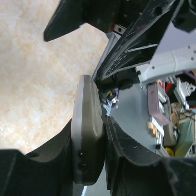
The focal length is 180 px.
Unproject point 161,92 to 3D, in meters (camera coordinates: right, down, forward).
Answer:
(0.362, -0.032, 1.026)

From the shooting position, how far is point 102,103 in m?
0.606

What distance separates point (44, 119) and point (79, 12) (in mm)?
268

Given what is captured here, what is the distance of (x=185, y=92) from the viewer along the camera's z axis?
145.0cm

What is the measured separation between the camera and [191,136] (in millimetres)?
2646

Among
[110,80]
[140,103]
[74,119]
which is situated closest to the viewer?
[74,119]

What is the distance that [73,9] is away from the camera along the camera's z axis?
8.25 inches

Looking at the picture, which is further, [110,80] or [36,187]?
[110,80]

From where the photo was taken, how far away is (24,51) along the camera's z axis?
414mm

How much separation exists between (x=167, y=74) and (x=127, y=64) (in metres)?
0.553

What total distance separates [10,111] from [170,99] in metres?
1.314

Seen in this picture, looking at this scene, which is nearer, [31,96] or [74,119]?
[74,119]

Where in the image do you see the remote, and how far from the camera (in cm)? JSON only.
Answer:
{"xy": [86, 101], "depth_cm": 13.1}

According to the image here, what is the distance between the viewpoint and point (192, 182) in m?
0.032

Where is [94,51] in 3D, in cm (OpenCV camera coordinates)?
(-1.5, -17.4, 65.8)

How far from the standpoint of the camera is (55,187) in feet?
0.199

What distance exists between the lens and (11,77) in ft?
1.216
